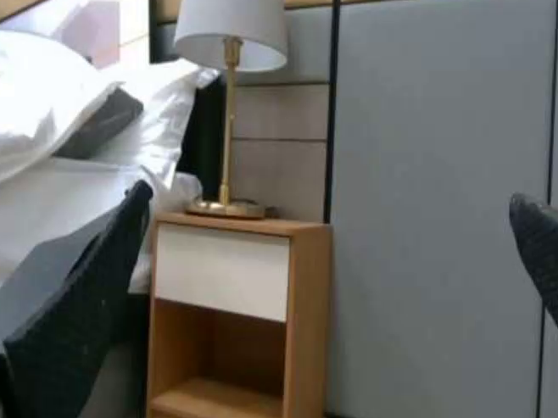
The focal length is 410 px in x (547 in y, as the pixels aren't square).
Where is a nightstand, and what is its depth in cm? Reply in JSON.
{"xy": [241, 287], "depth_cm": 95.4}
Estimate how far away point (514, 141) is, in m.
1.031
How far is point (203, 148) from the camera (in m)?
1.323
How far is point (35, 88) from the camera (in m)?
0.801
